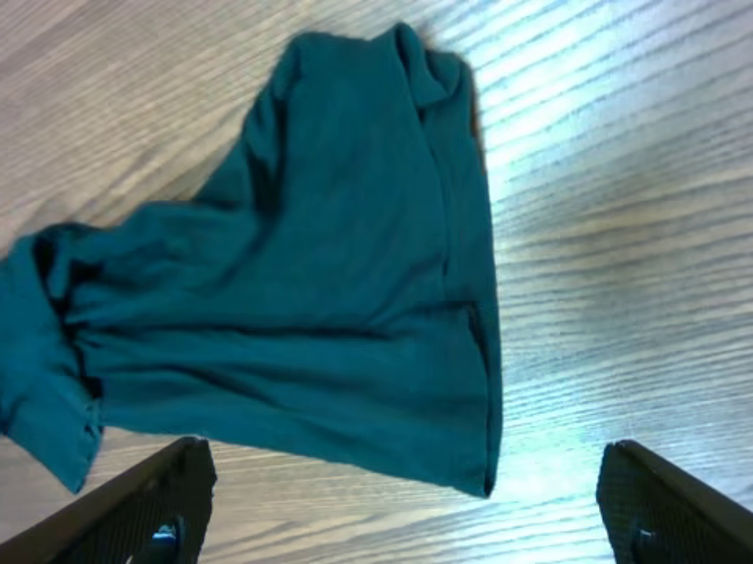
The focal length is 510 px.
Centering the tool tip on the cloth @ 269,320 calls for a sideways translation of 9.0 centimeters left.
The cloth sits 33.0 centimeters from the camera.
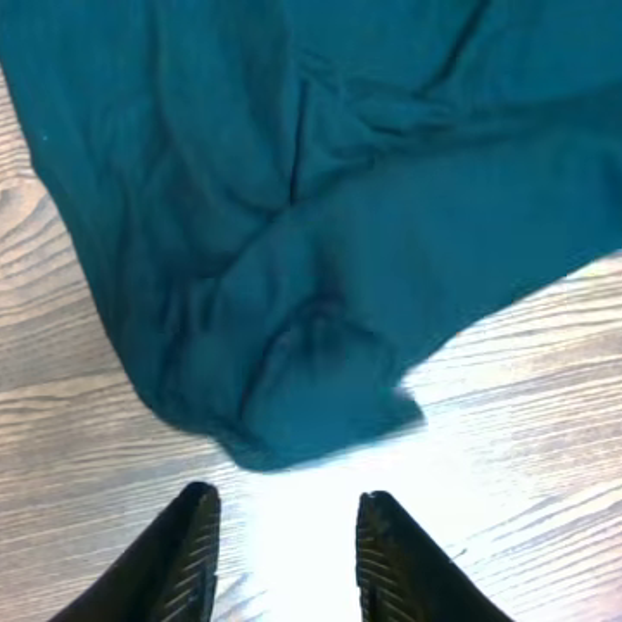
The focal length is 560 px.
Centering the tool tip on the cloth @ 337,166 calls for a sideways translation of 2.8 centimeters right.
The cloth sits 35.3 centimeters from the camera.
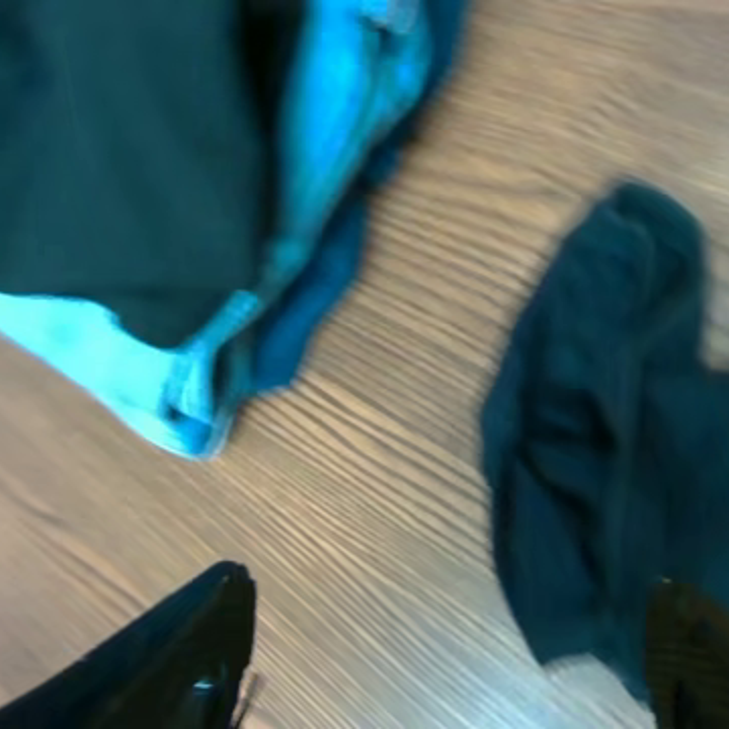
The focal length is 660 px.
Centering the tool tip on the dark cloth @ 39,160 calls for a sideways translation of 16.0 centimeters left.
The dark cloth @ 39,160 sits 25.2 centimeters from the camera.
